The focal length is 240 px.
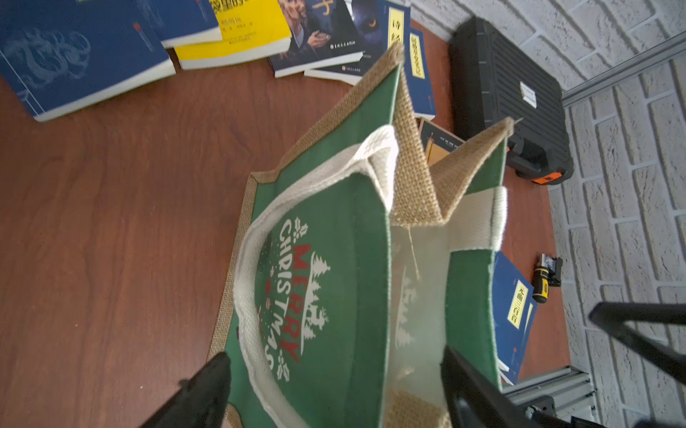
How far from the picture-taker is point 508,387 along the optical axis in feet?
1.595

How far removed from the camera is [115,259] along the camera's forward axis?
0.760ft

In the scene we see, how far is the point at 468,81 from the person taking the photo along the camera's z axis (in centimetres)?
49.4

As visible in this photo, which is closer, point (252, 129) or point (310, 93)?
point (252, 129)

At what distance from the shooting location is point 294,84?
0.350 m

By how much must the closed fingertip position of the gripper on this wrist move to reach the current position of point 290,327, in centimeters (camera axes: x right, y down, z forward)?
(-3.0, 1.3, 5.4)

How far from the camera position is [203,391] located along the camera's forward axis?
74 mm

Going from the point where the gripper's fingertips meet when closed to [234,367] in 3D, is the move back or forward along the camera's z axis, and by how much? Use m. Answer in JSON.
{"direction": "forward", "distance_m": 0.147}

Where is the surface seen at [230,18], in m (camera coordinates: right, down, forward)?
(-0.133, -0.234, 0.298)

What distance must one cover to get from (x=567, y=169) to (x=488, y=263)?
0.669m

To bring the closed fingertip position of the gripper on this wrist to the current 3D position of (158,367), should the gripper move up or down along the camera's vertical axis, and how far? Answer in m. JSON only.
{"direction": "down", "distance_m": 0.086}

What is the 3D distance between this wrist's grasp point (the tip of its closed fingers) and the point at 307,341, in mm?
44

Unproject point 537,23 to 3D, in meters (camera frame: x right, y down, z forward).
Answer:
(0.432, -0.399, 0.522)

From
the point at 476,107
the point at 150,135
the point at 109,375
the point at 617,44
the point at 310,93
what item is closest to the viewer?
the point at 109,375

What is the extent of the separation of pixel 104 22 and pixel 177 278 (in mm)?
251

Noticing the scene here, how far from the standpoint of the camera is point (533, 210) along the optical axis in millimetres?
627

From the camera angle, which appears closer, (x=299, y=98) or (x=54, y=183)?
(x=54, y=183)

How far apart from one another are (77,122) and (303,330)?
0.961ft

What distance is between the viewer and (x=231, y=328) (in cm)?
26.3

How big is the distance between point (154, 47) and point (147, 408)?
338 mm

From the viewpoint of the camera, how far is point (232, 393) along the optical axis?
232 millimetres

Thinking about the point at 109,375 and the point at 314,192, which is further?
the point at 109,375

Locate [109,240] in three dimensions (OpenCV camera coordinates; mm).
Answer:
(-221, 19, 232)

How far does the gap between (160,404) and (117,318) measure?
0.289 ft

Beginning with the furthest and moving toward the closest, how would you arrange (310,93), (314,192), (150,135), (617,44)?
(617,44)
(310,93)
(150,135)
(314,192)

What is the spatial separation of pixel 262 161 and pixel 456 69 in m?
0.481

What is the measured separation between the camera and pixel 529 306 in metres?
0.515
